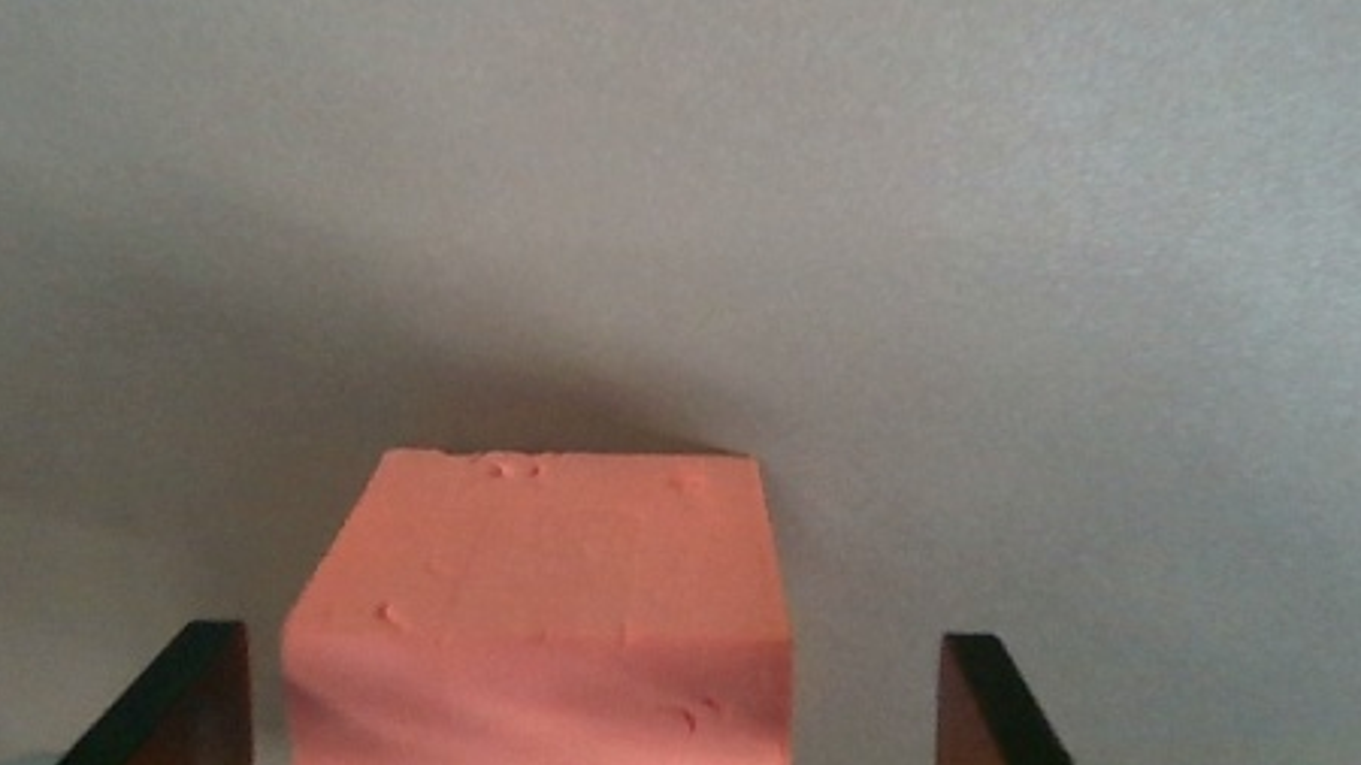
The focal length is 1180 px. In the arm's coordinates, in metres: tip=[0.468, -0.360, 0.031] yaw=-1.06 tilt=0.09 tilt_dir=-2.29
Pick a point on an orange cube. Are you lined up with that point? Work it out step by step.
Orange cube: at (539, 706)
Going straight down, the gripper lands at: (595, 691)
Error right in the image ≈ -0.005 m
Error up in the image ≈ 0.012 m
Image right, in the arm's axes = (cos(yaw), sin(yaw)) = (cos(-1.06), sin(-1.06)) = (0.489, -0.872)
Image up, in the arm's axes = (-sin(yaw), cos(yaw)) = (0.872, 0.489)
Move = error right × image right + error up × image up = -0.005 × (0.489, -0.872) + 0.012 × (0.872, 0.489) = (0.008, 0.010) m
Target = tip + move = (0.468, -0.360) + (0.008, 0.010) = (0.476, -0.350) m
Distance to move = √(0.008² + 0.010²) = 0.013 m
Lined up (within 0.02 m)? 0.013 < 0.02, so yes
